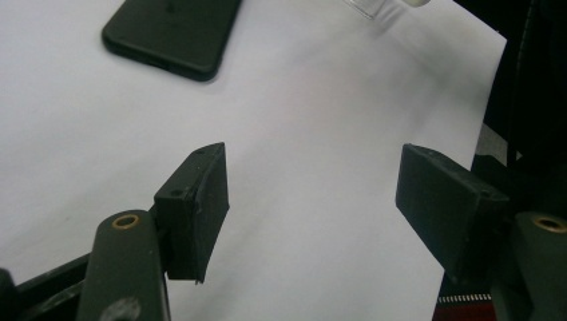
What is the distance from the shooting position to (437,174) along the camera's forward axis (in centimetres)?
8.5

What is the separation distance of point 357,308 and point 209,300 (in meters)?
0.082

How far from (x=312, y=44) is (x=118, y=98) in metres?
0.178

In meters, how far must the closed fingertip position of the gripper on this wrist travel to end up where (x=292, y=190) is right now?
0.077

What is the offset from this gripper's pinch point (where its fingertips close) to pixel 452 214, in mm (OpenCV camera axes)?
(36, 13, -34)

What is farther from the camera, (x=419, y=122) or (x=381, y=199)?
(x=419, y=122)

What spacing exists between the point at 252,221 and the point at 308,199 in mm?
41

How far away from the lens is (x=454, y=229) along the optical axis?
77mm

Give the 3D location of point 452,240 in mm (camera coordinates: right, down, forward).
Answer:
(45, 21, 78)

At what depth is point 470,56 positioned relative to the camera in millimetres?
386

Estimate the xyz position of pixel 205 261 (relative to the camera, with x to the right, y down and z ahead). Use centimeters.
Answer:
(-2.1, 2.8, 7.9)

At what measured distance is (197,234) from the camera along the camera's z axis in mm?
73

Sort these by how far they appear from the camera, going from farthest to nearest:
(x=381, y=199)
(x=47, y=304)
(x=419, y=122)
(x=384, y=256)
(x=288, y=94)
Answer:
(x=419, y=122)
(x=288, y=94)
(x=381, y=199)
(x=384, y=256)
(x=47, y=304)

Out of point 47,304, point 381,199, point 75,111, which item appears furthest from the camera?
point 381,199

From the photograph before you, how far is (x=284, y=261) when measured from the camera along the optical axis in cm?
16.1

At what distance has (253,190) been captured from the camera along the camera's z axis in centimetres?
17.7

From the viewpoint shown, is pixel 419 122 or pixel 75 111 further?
pixel 419 122

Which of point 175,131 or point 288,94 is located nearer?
point 175,131

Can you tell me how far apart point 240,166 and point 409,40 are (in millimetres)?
288

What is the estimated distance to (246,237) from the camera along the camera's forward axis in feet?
0.528

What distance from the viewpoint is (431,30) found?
38.7 centimetres

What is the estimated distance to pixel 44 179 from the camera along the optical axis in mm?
141

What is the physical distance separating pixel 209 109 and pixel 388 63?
0.679ft

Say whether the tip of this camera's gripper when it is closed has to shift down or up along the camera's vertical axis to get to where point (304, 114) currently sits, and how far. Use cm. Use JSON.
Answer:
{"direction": "up", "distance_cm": 3.8}

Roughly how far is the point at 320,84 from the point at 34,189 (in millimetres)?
204

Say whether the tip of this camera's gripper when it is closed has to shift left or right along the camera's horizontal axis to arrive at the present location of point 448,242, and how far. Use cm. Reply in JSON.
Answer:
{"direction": "right", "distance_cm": 3.5}

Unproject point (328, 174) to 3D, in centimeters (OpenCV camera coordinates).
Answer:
(3.1, 1.0, 20.3)
